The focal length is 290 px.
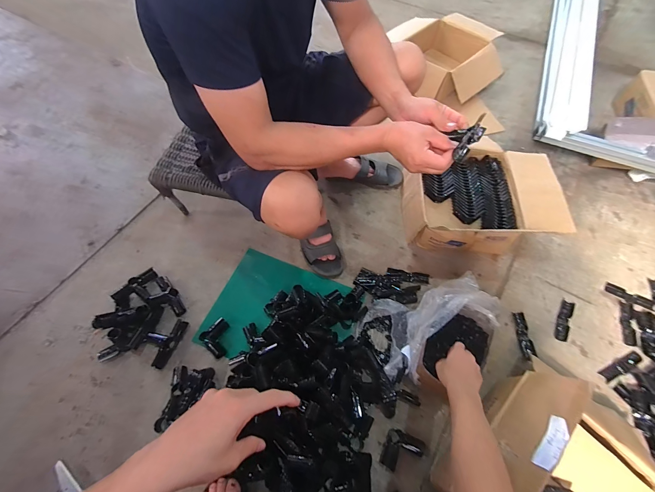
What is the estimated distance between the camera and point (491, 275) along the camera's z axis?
891 mm

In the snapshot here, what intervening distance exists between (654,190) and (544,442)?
1.102 m

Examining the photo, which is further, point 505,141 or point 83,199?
point 505,141

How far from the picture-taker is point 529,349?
0.774m

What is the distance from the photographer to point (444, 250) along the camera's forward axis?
3.108 feet

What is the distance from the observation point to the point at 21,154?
1.119 meters

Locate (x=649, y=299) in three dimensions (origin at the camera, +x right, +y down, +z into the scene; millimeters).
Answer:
(937, 154, 838)

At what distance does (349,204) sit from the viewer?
103.4 centimetres

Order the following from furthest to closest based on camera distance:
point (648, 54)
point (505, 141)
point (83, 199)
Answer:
point (648, 54) → point (505, 141) → point (83, 199)

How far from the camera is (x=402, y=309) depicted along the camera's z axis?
31.46 inches

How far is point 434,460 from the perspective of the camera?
66.8cm

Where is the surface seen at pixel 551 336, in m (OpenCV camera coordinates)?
(0.623, 0.253, 0.803)

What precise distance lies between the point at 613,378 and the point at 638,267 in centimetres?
39.0

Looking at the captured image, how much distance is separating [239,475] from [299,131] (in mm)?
751

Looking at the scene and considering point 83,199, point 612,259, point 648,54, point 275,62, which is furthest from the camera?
point 648,54

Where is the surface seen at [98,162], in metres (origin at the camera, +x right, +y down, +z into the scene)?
(-0.870, -0.316, 1.097)

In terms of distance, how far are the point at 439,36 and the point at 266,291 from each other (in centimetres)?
142.4

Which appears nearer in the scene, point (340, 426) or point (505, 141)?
point (340, 426)

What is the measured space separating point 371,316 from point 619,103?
1.381 metres

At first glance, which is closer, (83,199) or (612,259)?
(612,259)

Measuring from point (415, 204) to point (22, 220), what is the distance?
128.8 cm

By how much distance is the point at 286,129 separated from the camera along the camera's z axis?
51.3 centimetres

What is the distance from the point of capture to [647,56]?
4.473 ft
